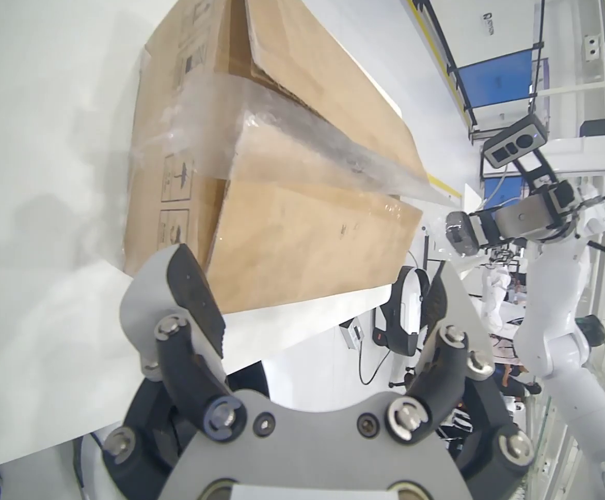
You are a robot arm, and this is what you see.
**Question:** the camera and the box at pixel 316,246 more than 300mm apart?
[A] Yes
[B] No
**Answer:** B

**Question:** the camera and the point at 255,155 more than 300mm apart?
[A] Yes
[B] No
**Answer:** B

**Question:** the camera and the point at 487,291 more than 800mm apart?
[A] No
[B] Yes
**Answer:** B

